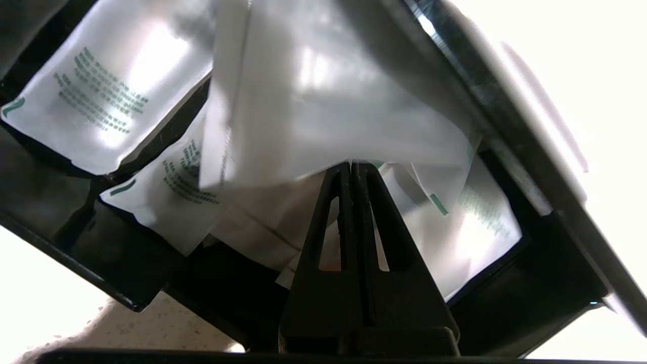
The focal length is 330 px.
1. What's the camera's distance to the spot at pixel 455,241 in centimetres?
13.4 cm
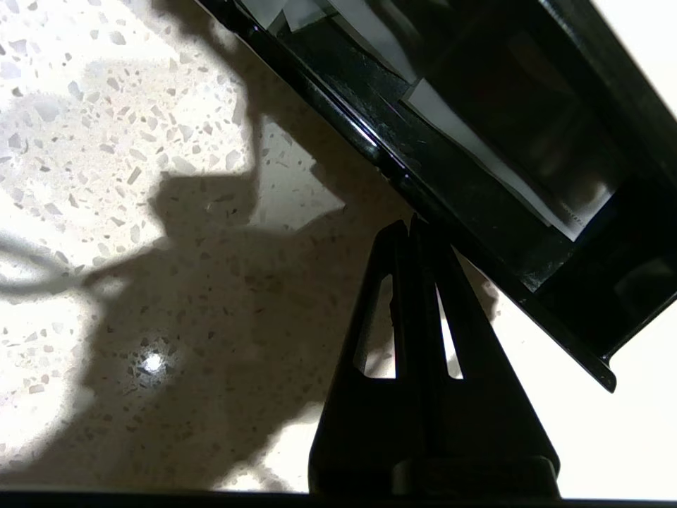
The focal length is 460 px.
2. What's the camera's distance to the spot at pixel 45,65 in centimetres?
13.8 cm
